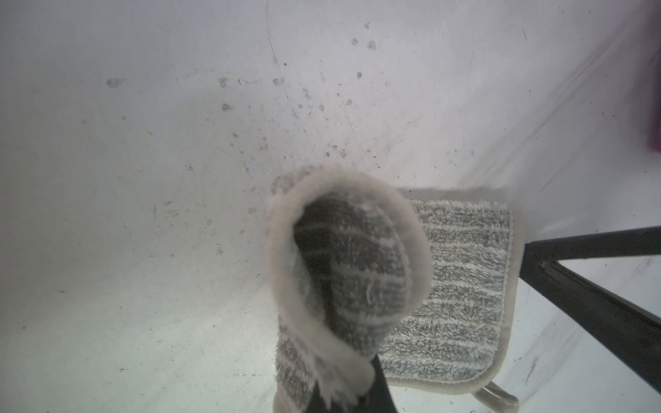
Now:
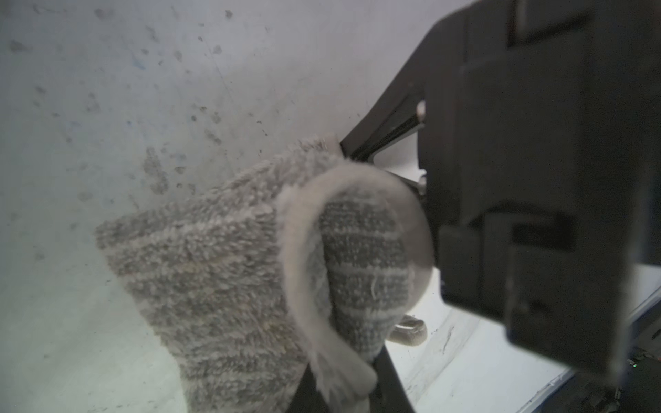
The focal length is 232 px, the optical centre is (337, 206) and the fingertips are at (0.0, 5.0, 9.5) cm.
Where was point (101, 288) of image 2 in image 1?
[253, 279]
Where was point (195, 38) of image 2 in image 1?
[334, 94]
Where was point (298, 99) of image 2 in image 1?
[406, 138]
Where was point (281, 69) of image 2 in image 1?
[395, 114]
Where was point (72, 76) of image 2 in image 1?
[254, 125]
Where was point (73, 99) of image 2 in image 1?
[253, 141]
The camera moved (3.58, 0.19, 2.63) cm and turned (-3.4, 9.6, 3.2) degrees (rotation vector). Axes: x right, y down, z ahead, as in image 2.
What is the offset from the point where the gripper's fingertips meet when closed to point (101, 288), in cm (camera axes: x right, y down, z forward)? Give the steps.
Match in image 1: (253, 279)
Lens distortion: small
Without the rotation = (253, 279) rotated by (3.4, -9.6, -3.2) degrees = (212, 275)
Parallax in x = 212 - 101 = 111 px
Pixels from centre = 212 - 337 = -125 px
Depth = (focal length × move right - pixels from centre × move ahead) / parallax = (232 × 3.58 - (-125) × 2.63) / 111 = (830.56 - (-328.75)) / 111 = 1159.31 / 111 = 10.4 cm
Right of the camera ≈ -10.6 cm
Down from the camera ≈ 3.5 cm
Offset = (right, down, depth) - fingertips = (-10.6, 3.5, 10.4) - (0.0, 5.0, 9.5) = (-10.6, -1.5, 0.9) cm
Would the fingertips close on that exact spot? no
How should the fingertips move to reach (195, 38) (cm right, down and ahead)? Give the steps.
Match in image 1: (334, 94)
Lens distortion: small
Without the rotation = (334, 94) rotated by (3.4, -9.6, -3.2) degrees = (287, 76)
Parallax in x = 287 - 195 = 92 px
Pixels from centre = 287 - 337 = -50 px
Depth = (focal length × move right - pixels from centre × move ahead) / parallax = (232 × 3.58 - (-50) × 2.63) / 92 = (830.56 - (-131.5)) / 92 = 962.06 / 92 = 10.5 cm
Right of the camera ≈ -6.5 cm
Down from the camera ≈ -7.1 cm
Offset = (right, down, depth) - fingertips = (-6.5, -7.1, 10.5) - (0.0, 5.0, 9.5) = (-6.5, -12.1, 1.0) cm
Would the fingertips close on that exact spot? no
